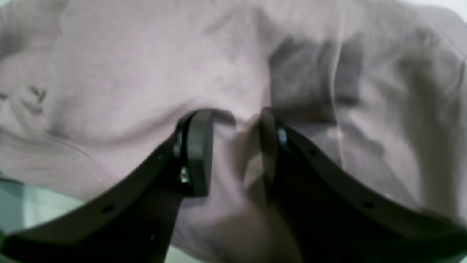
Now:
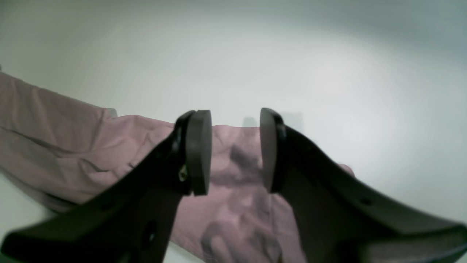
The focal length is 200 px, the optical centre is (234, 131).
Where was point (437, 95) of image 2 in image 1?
out of view
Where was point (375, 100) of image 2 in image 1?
out of view
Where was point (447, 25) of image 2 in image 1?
out of view
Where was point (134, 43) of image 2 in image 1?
out of view
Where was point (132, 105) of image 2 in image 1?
out of view
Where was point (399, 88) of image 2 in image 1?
out of view
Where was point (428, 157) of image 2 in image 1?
out of view
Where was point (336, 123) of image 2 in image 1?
out of view
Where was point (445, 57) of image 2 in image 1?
out of view
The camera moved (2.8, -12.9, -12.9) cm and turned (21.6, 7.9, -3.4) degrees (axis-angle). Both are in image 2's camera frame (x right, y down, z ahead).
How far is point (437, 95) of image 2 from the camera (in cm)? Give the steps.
In image 1: out of view, so can't triangulate
Depth ≈ 27.3 cm
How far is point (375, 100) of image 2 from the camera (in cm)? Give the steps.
In image 1: out of view, so can't triangulate
Depth ≈ 27.5 cm
